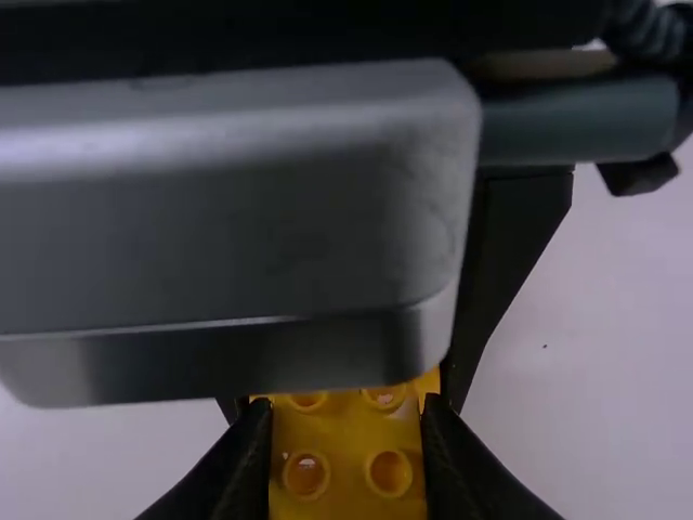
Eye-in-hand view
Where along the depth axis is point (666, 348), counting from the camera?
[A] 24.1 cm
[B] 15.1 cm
B
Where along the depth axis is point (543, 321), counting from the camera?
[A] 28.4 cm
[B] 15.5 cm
B
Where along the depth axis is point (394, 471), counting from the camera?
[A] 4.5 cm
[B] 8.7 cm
B
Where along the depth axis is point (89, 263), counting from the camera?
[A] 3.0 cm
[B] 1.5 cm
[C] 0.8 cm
A
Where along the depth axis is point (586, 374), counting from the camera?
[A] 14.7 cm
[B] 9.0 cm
A
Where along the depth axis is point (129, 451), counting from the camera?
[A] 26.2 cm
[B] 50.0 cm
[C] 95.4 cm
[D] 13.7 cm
D
